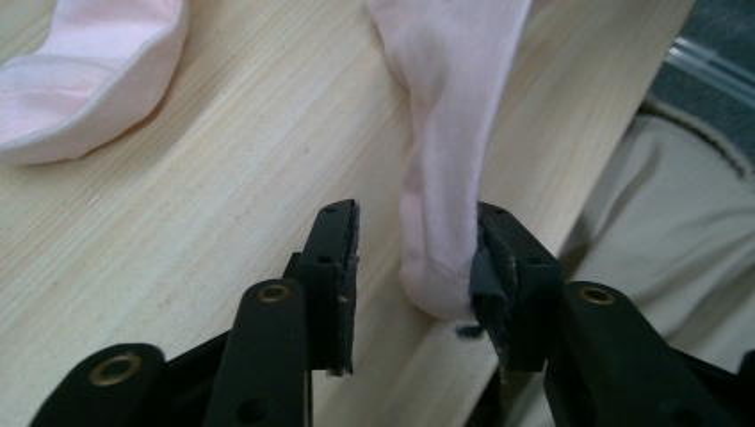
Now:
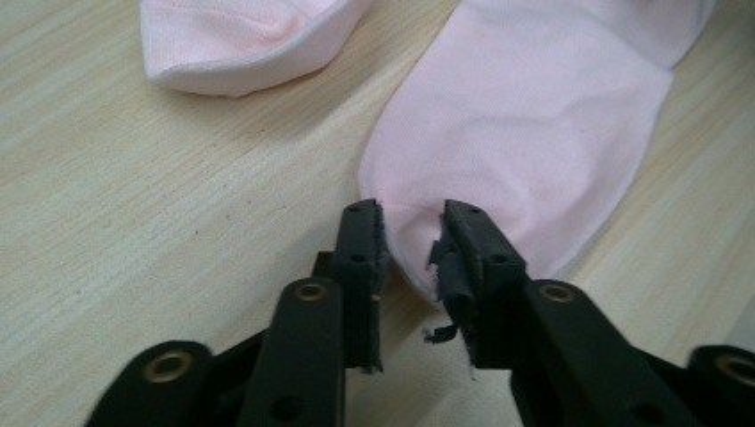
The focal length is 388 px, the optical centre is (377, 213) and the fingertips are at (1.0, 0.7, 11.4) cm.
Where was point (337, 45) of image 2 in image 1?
[155, 93]
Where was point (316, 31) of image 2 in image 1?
[113, 89]
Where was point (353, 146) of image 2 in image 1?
[188, 178]
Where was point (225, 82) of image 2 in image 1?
[53, 150]
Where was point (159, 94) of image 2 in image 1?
[10, 171]
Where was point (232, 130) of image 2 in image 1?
[79, 188]
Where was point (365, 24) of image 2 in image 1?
[191, 66]
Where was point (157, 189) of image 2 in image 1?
[14, 255]
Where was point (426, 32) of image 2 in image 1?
[248, 59]
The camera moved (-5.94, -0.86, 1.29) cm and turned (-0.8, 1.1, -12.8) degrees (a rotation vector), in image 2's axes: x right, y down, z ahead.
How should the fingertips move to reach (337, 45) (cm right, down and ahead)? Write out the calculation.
Same point in image 1: (155, 93)
Lens distortion: small
Without the rotation = (155, 93) rotated by (0.8, -1.1, 12.8) degrees = (177, 38)
Disparity in x = 177 - 337 = -160 px
Pixels from centre = 177 - 377 = -200 px
Depth = (focal length × move right - pixels from centre × move ahead) / disparity = (388 × (-5.94) - (-200) × 1.29) / (-160) = (-2304.72 - (-258)) / (-160) = -2046.72 / (-160) = 12.8 cm
Right of the camera = (x - centre x) × depth / focal length = (337 - 377) × 12.8 / 388 = -1.3 cm
Down from the camera = (y - centre y) × depth / focal length = (45 - 213) × 12.8 / 388 = -5.5 cm
Offset = (right, down, depth) - fingertips = (-1.3, -5.5, 12.8) - (1.0, 0.7, 11.4) = (-2.3, -6.2, 1.4) cm
Would closing now pinch that exact spot? no
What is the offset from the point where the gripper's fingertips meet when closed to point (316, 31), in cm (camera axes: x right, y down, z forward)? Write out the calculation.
Same point in image 1: (113, 89)
Lens distortion: small
Without the rotation = (113, 89) rotated by (0.8, -1.1, 12.8) degrees = (136, 24)
Disparity in x = 136 - 316 = -180 px
Pixels from centre = 136 - 377 = -241 px
Depth = (focal length × move right - pixels from centre × move ahead) / disparity = (388 × (-5.94) - (-241) × 1.29) / (-180) = (-2304.72 - (-310.89)) / (-180) = -1993.83 / (-180) = 11.1 cm
Right of the camera = (x - centre x) × depth / focal length = (316 - 377) × 11.1 / 388 = -1.7 cm
Down from the camera = (y - centre y) × depth / focal length = (31 - 213) × 11.1 / 388 = -5.2 cm
Offset = (right, down, depth) - fingertips = (-1.7, -5.2, 11.1) - (1.0, 0.7, 11.4) = (-2.7, -5.9, -0.3) cm
Would closing now pinch that exact spot? no
